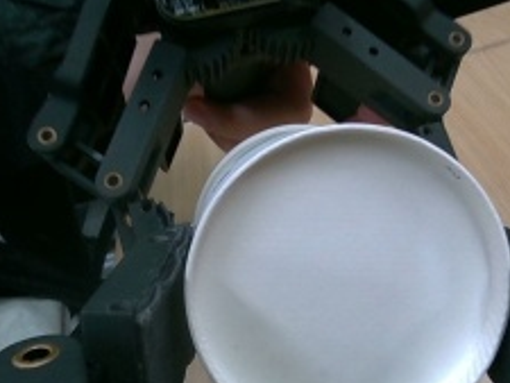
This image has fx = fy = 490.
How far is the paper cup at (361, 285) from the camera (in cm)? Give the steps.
Actual span ≈ 5.4 cm
Endpoints: (187, 285), (508, 285)
Span in pixels = 508 - 187 = 321 px
Depth = focal length × actual span / span in pixels = 490 × 5.4 / 321 = 8.2 cm
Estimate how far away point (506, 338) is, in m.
0.085
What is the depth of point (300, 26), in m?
0.152
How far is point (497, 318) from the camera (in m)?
0.083
